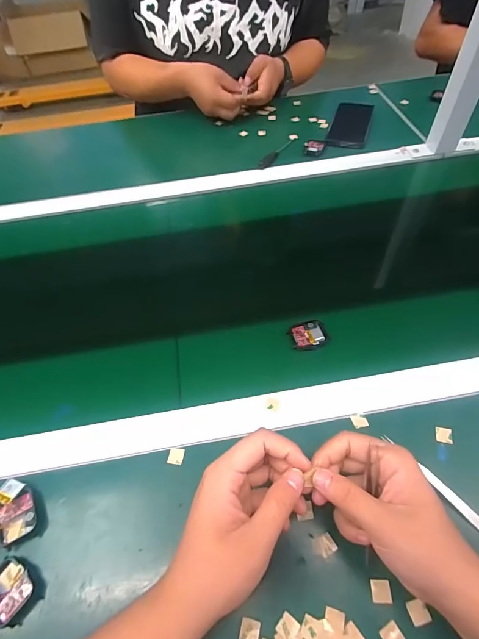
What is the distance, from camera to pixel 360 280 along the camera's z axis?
3.432ft

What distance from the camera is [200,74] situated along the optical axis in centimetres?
72.3

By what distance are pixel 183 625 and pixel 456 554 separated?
179mm

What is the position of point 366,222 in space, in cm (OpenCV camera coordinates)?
(36.2, -27.5, 98.2)

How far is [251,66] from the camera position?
75.9 centimetres

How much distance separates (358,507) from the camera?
0.781 ft

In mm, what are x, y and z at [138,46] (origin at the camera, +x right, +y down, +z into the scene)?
(-224, -606, 777)

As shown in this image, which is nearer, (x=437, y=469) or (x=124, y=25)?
(x=437, y=469)

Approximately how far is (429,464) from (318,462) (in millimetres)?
151

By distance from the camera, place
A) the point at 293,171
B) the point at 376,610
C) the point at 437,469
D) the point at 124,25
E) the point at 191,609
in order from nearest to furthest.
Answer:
1. the point at 191,609
2. the point at 376,610
3. the point at 437,469
4. the point at 293,171
5. the point at 124,25

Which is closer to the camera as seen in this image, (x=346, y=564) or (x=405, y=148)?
(x=346, y=564)

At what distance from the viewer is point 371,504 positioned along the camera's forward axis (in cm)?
23.6

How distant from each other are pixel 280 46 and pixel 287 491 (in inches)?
37.78

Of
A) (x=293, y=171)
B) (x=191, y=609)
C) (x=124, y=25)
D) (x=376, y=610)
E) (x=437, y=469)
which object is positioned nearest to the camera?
(x=191, y=609)

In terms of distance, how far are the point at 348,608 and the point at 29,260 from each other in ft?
2.233

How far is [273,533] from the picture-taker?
0.225 metres

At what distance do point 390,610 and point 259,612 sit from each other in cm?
10.7

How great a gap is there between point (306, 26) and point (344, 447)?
1.007 m

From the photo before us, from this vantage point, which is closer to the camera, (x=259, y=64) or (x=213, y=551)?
(x=213, y=551)

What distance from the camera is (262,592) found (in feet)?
0.964

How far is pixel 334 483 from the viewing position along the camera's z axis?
0.825 ft

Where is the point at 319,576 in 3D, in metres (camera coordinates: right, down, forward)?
(0.069, 0.222, 0.295)

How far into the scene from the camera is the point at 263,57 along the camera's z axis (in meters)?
0.764
